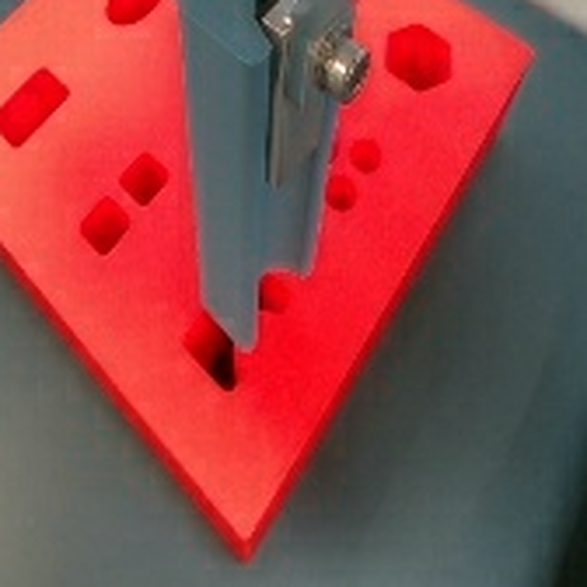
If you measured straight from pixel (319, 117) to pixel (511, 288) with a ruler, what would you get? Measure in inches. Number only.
7.3
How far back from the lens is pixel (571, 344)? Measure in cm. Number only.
28.2
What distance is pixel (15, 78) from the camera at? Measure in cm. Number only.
25.5
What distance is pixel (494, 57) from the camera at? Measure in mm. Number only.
278
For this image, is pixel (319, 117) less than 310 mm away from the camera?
Yep.
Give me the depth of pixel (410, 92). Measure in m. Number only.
0.266
